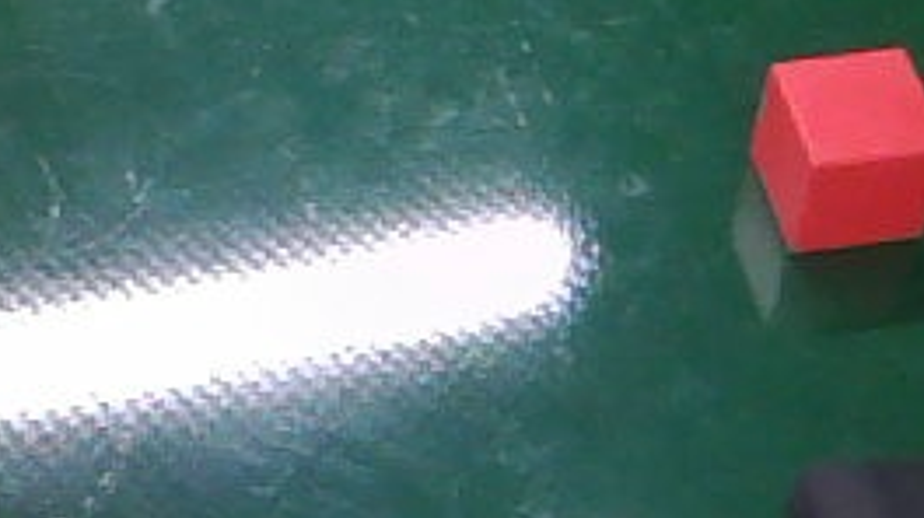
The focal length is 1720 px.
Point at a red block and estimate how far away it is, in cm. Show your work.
Pixel: (845, 145)
Opposite edges: (840, 53), (866, 244)
Size in pixels = √((866 − 840)² + (244 − 53)²) = 193 px
Physical size ≈ 4.8 cm
Depth = focal length × physical size ÷ size in pixels = 1720 × 4.8 ÷ 193 = 42.8 cm
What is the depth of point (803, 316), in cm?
42.4
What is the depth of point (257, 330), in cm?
42.3
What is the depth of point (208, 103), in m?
0.47
